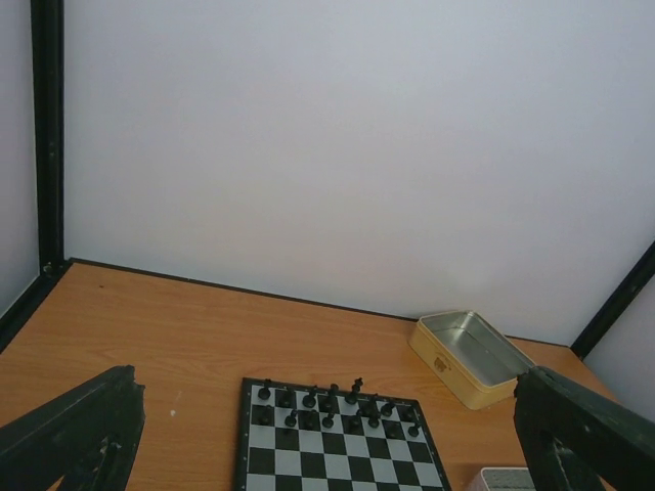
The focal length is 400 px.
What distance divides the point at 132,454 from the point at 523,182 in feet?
2.674

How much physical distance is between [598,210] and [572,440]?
3.007 feet

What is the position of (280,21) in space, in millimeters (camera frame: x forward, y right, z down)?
(581, -63, -329)

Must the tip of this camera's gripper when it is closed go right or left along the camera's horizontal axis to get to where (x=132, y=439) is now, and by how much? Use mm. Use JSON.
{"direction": "left", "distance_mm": 45}

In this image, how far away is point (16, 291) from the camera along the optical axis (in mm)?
630

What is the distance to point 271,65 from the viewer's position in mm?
609

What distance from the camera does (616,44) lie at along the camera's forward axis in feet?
2.145

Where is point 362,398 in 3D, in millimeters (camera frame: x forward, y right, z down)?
(606, 58, 230)

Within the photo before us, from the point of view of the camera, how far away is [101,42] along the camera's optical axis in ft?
1.860

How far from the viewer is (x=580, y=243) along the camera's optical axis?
85.8cm

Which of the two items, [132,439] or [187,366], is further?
[187,366]

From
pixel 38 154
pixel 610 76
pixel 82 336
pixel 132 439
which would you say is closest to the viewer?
pixel 132 439

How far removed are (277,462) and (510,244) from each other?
631 mm

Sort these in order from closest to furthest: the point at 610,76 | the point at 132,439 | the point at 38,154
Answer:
the point at 132,439, the point at 38,154, the point at 610,76

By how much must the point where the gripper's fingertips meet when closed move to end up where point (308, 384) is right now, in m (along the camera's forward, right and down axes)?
(0.524, -0.026, 0.178)

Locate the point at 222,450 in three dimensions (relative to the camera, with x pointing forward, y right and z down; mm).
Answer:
(482, -123, 248)

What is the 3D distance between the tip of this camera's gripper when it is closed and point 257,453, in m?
0.445

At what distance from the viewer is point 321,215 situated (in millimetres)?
748

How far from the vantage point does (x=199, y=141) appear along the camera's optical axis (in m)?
0.654

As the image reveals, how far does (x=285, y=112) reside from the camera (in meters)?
0.646

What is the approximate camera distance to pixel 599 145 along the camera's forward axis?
2.440ft

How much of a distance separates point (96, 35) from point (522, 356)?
2.987 ft

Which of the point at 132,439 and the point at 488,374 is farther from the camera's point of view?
the point at 488,374

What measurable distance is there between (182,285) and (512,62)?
68.4cm

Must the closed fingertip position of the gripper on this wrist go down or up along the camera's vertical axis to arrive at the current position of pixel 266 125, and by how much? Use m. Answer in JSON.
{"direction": "up", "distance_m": 0.233}

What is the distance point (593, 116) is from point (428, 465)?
0.657 m

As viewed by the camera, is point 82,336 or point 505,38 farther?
point 505,38
